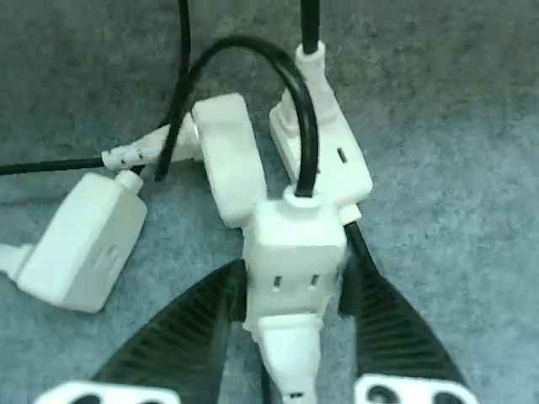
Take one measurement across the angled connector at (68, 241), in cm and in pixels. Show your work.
Physical span: about 5.0 cm
Edges: (40, 299), (102, 175)
Span in pixels = sqrt((102 - 40)^2 + (299 - 175)^2) = 139 px
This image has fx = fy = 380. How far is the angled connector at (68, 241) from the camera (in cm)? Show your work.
Distance from the camera = focal length * physical span / span in pixels = 380 * 5.0 / 139 = 13.7 cm
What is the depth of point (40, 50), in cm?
19.7
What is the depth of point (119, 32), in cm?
19.9
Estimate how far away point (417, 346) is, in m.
0.09
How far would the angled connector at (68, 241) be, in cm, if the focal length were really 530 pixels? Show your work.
Distance from the camera = focal length * physical span / span in pixels = 530 * 5.0 / 139 = 19.1 cm
